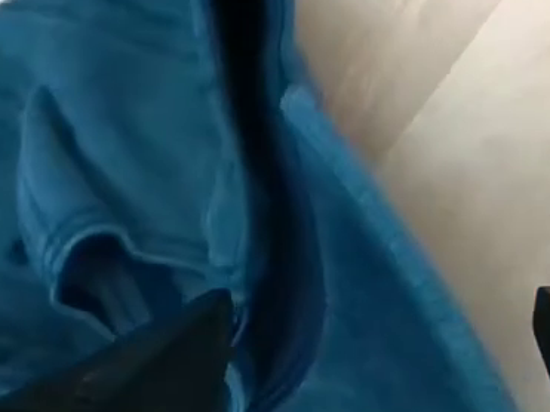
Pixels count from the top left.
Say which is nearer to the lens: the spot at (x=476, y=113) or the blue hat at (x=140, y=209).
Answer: The spot at (x=476, y=113).
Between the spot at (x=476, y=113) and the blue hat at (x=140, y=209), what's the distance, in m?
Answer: 0.100 m.
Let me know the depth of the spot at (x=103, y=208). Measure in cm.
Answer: 15.1 cm.
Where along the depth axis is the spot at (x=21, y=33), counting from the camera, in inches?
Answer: 6.6 in.
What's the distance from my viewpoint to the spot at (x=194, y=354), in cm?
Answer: 8.5 cm.
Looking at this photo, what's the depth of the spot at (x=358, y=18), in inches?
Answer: 5.3 in.
